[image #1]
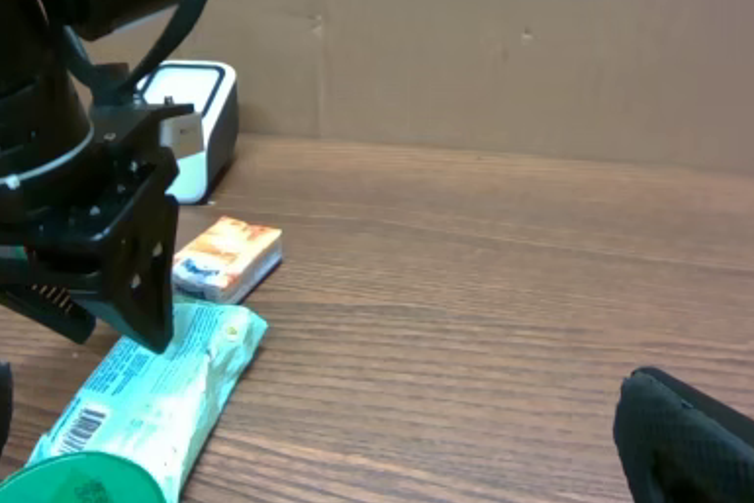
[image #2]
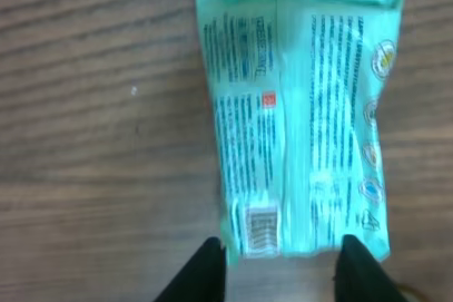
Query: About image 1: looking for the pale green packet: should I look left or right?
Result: left
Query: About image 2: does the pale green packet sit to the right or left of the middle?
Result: right
